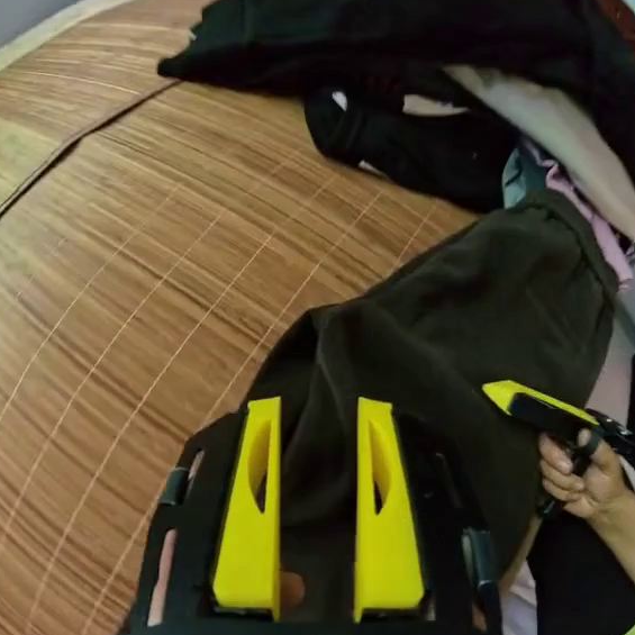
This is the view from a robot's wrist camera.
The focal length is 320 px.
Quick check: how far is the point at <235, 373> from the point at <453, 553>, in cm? 20.3
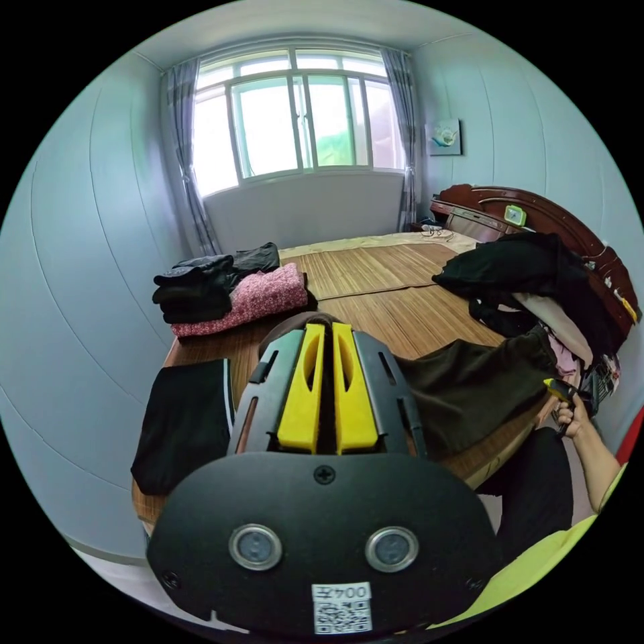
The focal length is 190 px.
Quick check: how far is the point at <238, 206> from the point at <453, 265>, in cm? 200.8
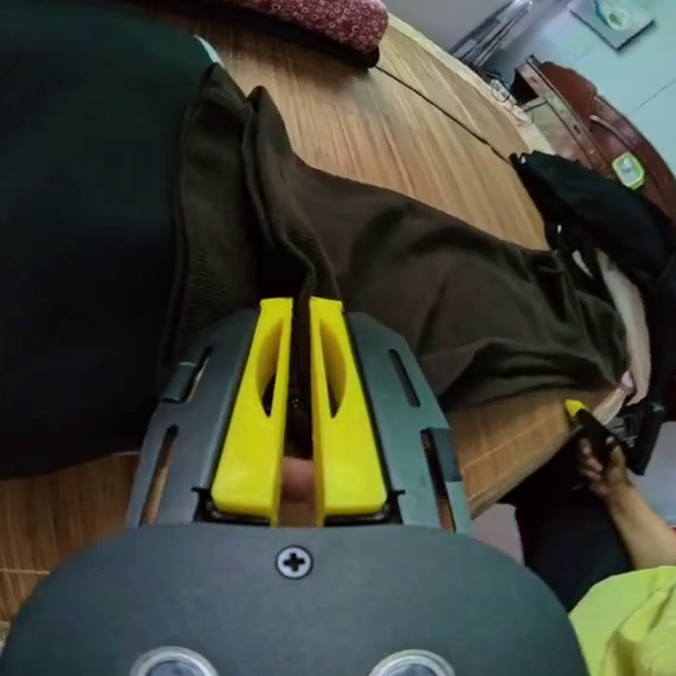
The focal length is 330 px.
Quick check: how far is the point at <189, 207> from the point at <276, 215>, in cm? 4.8
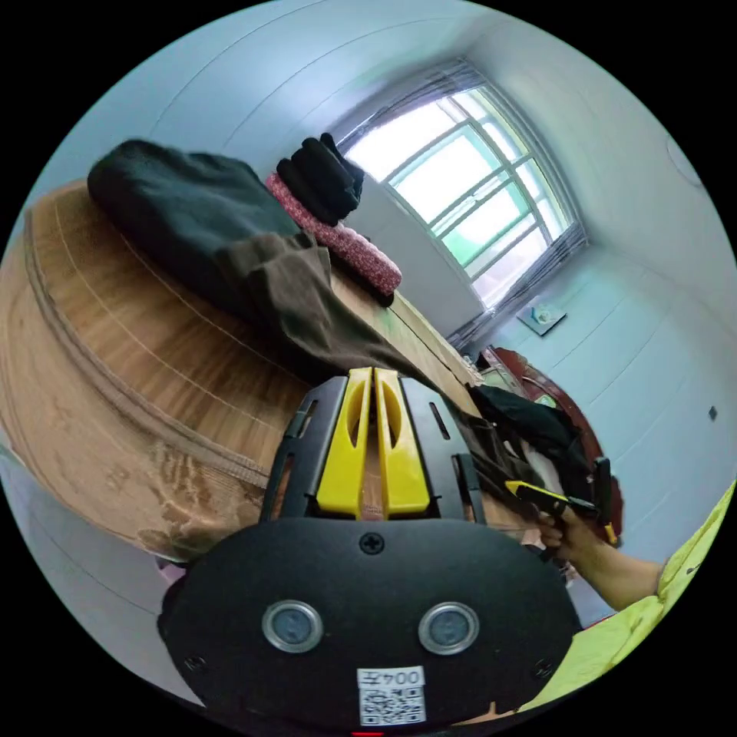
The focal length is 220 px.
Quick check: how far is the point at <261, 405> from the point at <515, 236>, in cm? 305.7
